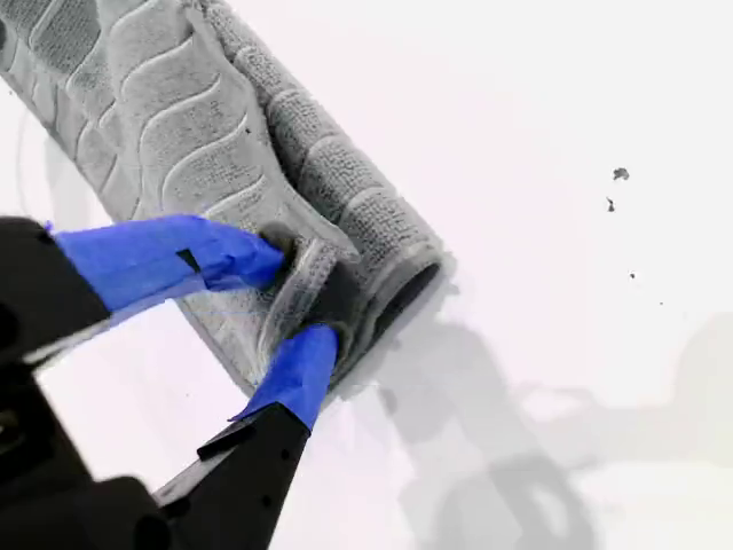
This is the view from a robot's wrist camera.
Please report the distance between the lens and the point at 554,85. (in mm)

143 mm.

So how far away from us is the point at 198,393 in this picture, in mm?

248 mm.

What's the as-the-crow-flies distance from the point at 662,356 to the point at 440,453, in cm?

7.8 cm.

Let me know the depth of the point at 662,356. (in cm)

13.9 cm.

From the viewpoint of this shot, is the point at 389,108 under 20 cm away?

Yes.

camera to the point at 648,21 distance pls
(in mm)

128 mm.

